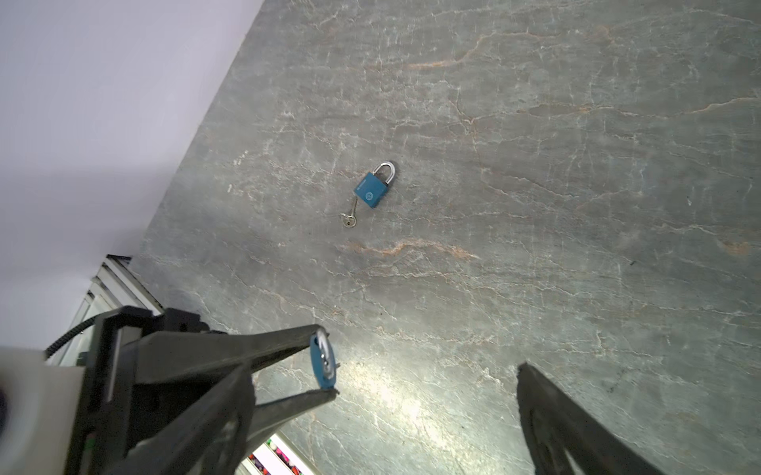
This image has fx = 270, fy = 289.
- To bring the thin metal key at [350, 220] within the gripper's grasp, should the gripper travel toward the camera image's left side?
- Yes
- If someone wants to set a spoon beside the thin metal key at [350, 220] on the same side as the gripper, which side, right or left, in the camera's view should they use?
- Right
